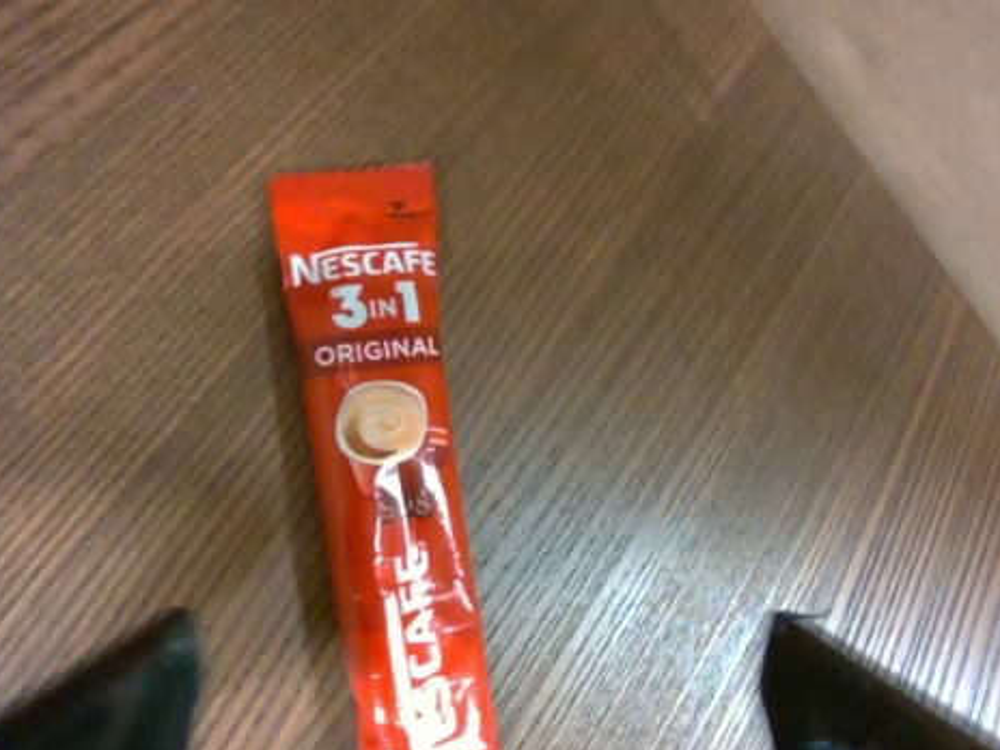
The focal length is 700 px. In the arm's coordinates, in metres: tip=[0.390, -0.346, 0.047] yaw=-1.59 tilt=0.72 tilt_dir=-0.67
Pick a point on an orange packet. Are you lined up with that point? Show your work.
Orange packet: at (354, 216)
Going straight down, the gripper lands at: (369, 593)
Offset right in the picture ≈ -0.005 m
Offset up in the picture ≈ 0.075 m
Picture right, in the arm's axes = (cos(yaw), sin(yaw)) = (cos(-1.59), sin(-1.59)) = (-0.019, -1.000)
Picture up, in the arm's axes = (-sin(yaw), cos(yaw)) = (1.000, -0.019)
Move = offset right · picture right + offset up · picture up = -0.005 · (-0.019, -1.000) + 0.075 · (1.000, -0.019) = (0.075, 0.004) m
New position = tip + move = (0.390, -0.346) + (0.075, 0.004) = (0.465, -0.342) m
Distance to move = √(0.075² + 0.004²) = 0.075 m
Lined up (within 0.02 m)? 0.075 ≥ 0.02, so no
